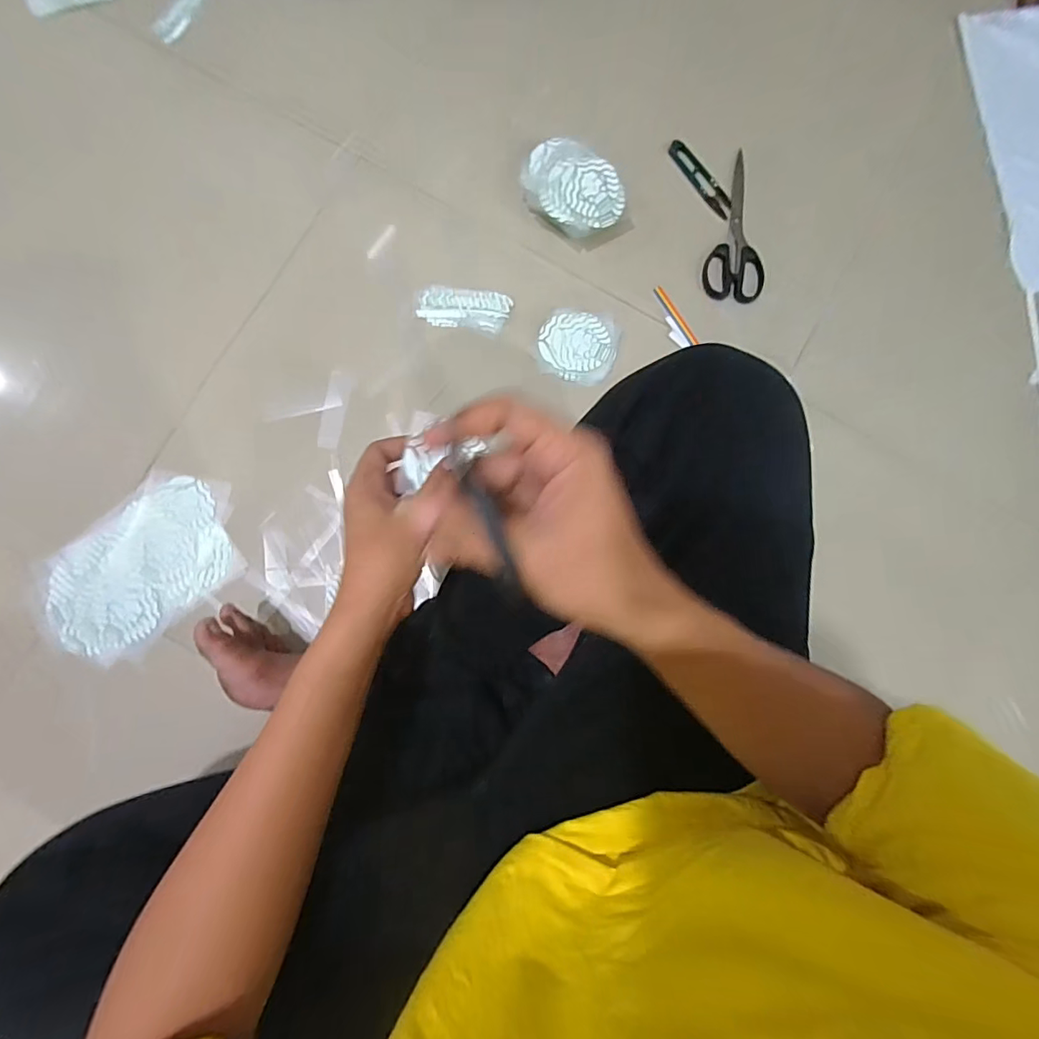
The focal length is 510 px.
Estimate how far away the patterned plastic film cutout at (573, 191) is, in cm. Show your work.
Edges: (527, 154), (621, 224)
Physical span across the view ≈ 14.0 cm
Apparent span = √((621 - 527)² + (224 - 154)²) = 117 px
Depth = focal length · physical span / apparent span = 510 · 14.0 / 117 = 61.0 cm
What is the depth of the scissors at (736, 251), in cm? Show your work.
Edges: (743, 154), (703, 288)
Physical span across the view ≈ 17.5 cm
Apparent span = √((743 - 703)² + (288 - 154)²) = 140 px
Depth = focal length · physical span / apparent span = 510 · 17.5 / 140 = 63.8 cm
